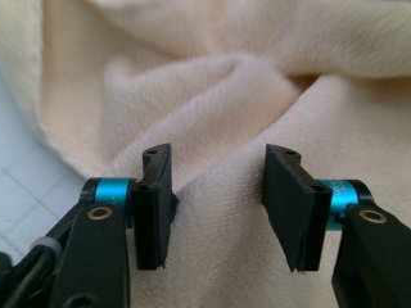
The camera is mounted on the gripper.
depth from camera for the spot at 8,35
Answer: ~4.7 in
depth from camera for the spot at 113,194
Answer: ~3.1 in
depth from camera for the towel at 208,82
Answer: ~6.0 in
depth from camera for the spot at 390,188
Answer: ~5.5 in
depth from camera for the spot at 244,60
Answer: ~6.1 in
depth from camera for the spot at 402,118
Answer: ~6.7 in
